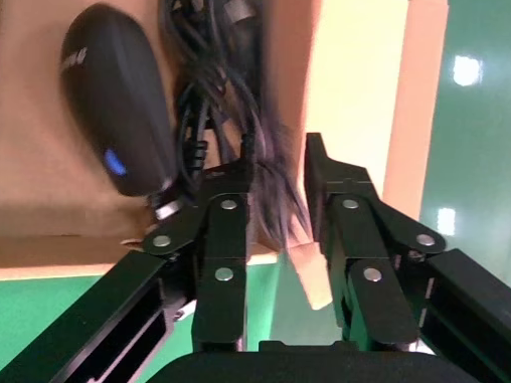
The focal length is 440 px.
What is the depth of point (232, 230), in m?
0.103
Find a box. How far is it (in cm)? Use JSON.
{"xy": [54, 226], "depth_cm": 25.4}
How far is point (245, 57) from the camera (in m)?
0.303
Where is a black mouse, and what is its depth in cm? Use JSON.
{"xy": [111, 70], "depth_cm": 21.8}
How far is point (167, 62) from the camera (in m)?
0.275
